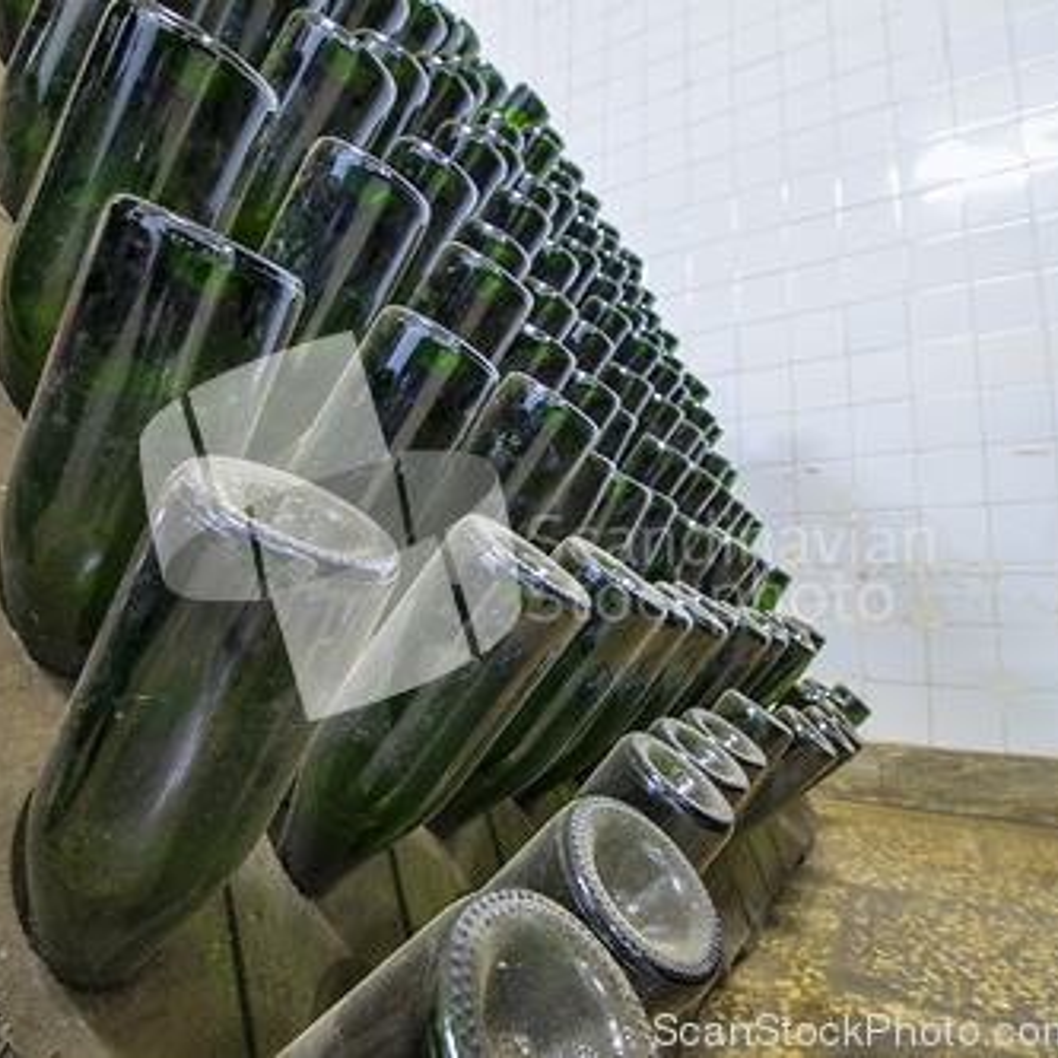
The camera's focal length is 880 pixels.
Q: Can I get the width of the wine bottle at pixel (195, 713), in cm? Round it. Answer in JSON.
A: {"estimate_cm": 8}
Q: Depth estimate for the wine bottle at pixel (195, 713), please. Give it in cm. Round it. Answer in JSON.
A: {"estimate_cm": 30}
